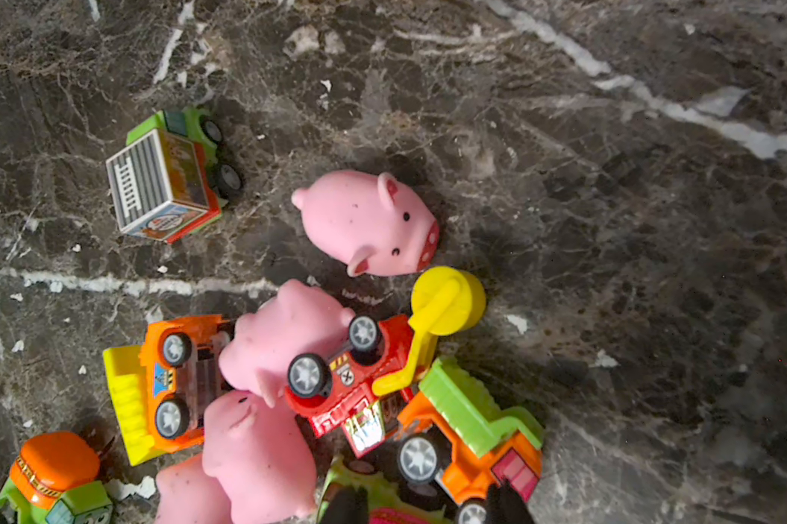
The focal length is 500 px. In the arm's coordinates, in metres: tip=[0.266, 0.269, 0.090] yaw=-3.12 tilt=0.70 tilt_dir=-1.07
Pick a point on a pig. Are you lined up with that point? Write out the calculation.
Pig: at (368, 220)
Going straight down, the gripper lands at: (487, 434)
Offset right in the picture: about -0.038 m
Offset up in the picture: about 0.059 m
Picture right, in the arm's axes = (cos(yaw), sin(yaw)) = (cos(-3.12), sin(-3.12)) = (-1.000, -0.022)
Picture up, in the arm's axes = (-sin(yaw), cos(yaw)) = (0.022, -1.000)
Move = offset right * picture right + offset up * picture up = -0.038 * (-1.000, -0.022) + 0.059 * (0.022, -1.000) = (0.039, -0.058) m
New position = tip + move = (0.266, 0.269) + (0.039, -0.058) = (0.305, 0.211) m
Length of the move = sqrt(0.039^2 + (-0.058)^2) = 0.070 m
Lined up (within 0.02 m)? 0.070 >= 0.02, so no
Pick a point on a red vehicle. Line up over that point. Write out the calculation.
Red vehicle: at (333, 397)
Going straight down, the gripper lands at: (487, 434)
Offset right in the picture: about -0.048 m
Offset up in the picture: about 0.006 m
Picture right, in the arm's axes = (cos(yaw), sin(yaw)) = (cos(-3.12), sin(-3.12)) = (-1.000, -0.022)
Picture up, in the arm's axes = (-sin(yaw), cos(yaw)) = (0.022, -1.000)
Move = offset right * picture right + offset up * picture up = -0.048 * (-1.000, -0.022) + 0.006 * (0.022, -1.000) = (0.048, -0.005) m
New position = tip + move = (0.266, 0.269) + (0.048, -0.005) = (0.314, 0.264) m
Length of the move = sqrt(0.048^2 + (-0.005)^2) = 0.048 m
Lined up before the move (within 0.02 m)? 0.048 >= 0.02, so no
